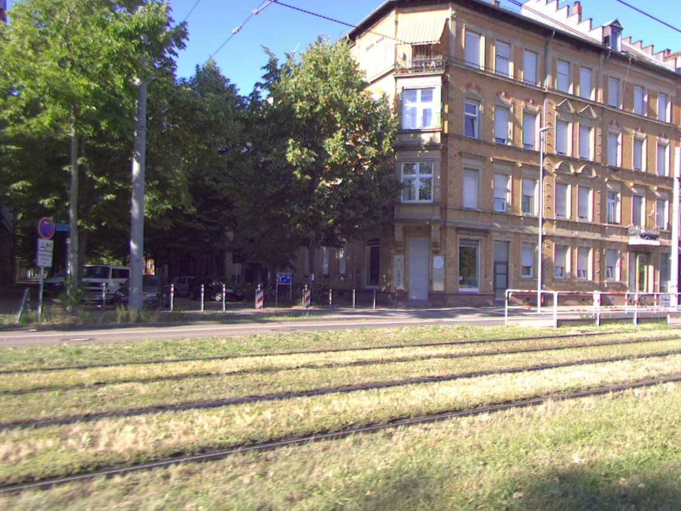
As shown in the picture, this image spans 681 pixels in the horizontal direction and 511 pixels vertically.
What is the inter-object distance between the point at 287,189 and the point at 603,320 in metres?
13.8

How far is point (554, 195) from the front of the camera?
33.2m

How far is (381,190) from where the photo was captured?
88.8 feet

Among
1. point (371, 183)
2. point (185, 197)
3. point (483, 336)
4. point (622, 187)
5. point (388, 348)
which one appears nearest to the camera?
point (388, 348)

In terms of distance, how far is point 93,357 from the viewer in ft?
27.6

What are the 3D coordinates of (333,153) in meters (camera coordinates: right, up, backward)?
(-0.29, 4.21, -23.58)

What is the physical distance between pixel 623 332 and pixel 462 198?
17.1m

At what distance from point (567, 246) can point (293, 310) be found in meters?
19.7

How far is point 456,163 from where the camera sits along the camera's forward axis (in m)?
29.4

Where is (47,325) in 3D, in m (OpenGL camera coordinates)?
(-8.29, -1.91, -15.75)

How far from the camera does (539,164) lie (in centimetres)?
3220

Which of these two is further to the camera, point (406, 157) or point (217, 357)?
point (406, 157)

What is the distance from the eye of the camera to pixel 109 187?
21.8 metres

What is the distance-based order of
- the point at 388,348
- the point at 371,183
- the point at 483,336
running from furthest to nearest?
the point at 371,183
the point at 483,336
the point at 388,348

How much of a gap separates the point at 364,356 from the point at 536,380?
2919 millimetres

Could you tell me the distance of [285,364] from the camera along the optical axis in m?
7.82

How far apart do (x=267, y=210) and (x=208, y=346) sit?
57.4 feet

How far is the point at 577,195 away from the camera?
112ft

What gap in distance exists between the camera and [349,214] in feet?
85.2

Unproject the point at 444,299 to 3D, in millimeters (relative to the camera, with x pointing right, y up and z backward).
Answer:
(5549, -2260, -28823)

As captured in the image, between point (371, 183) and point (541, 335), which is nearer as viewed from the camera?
point (541, 335)

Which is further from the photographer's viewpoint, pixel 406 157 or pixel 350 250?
pixel 350 250

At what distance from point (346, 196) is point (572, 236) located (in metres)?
16.0
